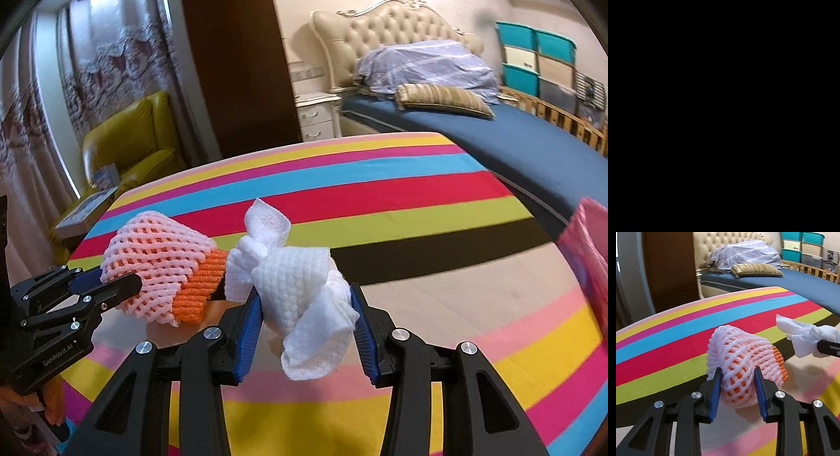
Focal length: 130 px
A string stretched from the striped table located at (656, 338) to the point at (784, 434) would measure 12 inches.
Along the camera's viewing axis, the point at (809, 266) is 88 inches out.
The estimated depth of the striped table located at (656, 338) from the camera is 11 inches.
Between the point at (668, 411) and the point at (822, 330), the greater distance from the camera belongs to the point at (822, 330).
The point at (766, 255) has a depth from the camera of 61 inches.
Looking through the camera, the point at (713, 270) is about 62 inches away.
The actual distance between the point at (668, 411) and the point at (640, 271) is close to 58 inches.
